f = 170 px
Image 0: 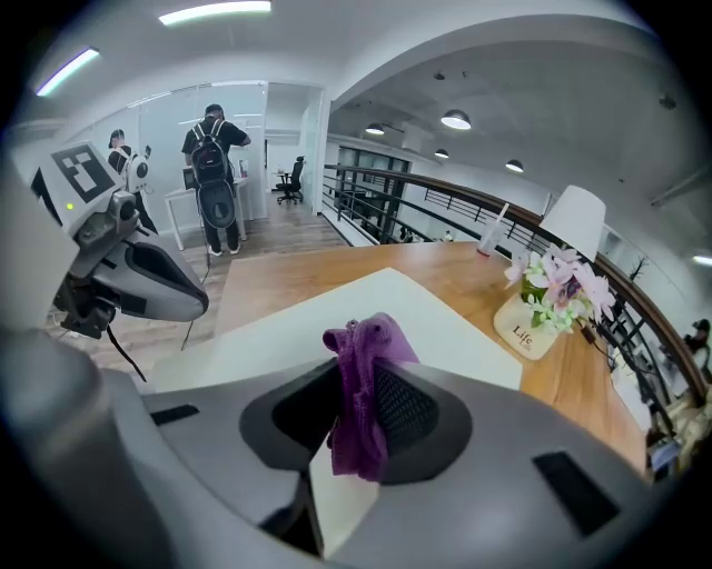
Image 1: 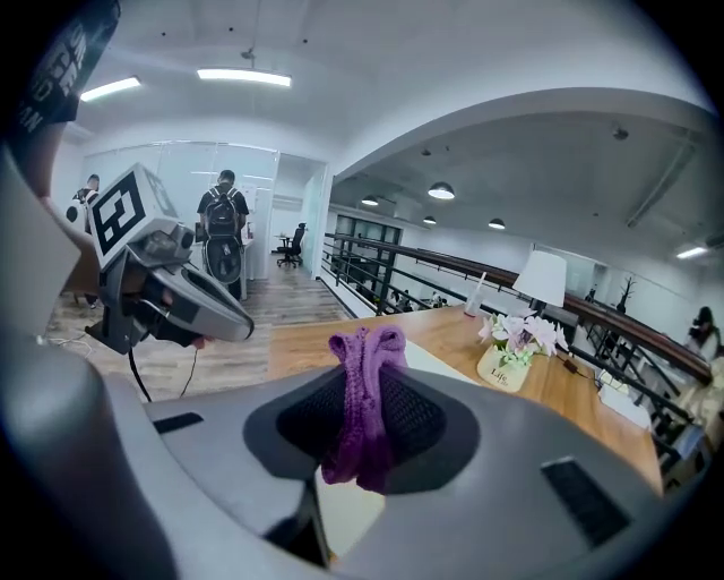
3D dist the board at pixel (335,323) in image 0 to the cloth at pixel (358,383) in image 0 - 84 mm
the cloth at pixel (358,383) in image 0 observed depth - 96 mm
